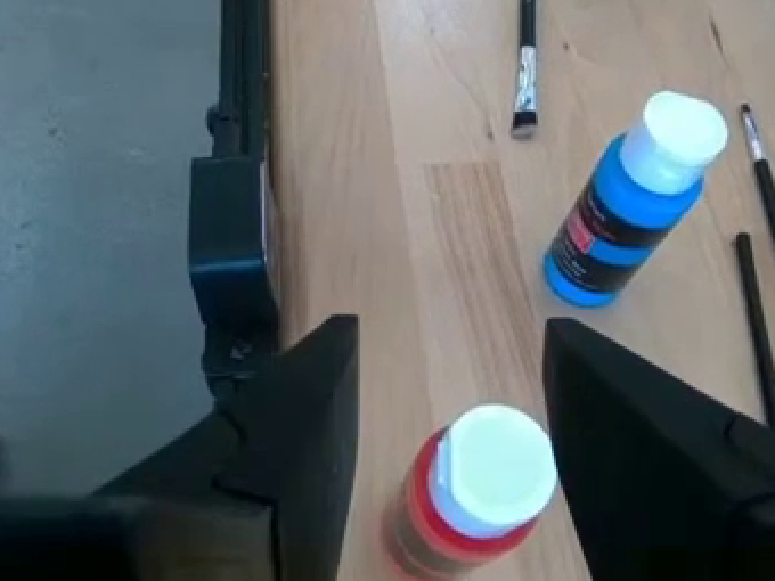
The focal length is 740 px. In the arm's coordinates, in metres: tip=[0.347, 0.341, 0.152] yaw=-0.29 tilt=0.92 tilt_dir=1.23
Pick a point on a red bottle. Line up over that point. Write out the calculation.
Red bottle: pixel (475, 486)
Spot straight below the gripper: (411, 488)
Gap right in the image ≈ 0.012 m
Gap up in the image ≈ -0.005 m
Image right, in the arm's axes = (cos(yaw), sin(yaw)) = (cos(-0.29), sin(-0.29)) = (0.958, -0.286)
Image up, in the arm's axes = (-sin(yaw), cos(yaw)) = (0.286, 0.958)
Move = gap right * image right + gap up * image up = 0.012 * (0.958, -0.286) + (-0.005) * (0.286, 0.958) = (0.010, -0.008) m
New position = tip + move = (0.347, 0.341) + (0.010, -0.008) = (0.357, 0.333) m
Length of the move = sqrt(0.010^2 + (-0.008)^2) = 0.013 m
Lined up before the move (within 0.02 m)? 0.013 < 0.02, so yes
